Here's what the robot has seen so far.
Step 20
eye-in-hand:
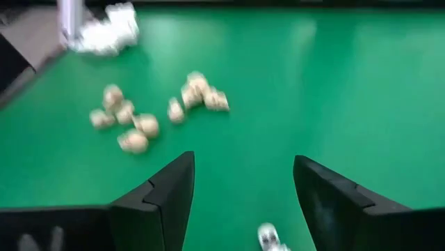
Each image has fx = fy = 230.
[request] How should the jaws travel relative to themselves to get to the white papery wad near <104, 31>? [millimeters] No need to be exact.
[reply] left 160, up 67, forward 206
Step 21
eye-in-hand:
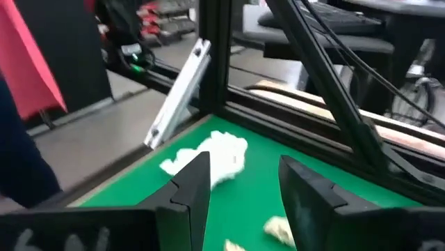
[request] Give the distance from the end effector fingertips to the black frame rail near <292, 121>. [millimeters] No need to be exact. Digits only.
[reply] 235
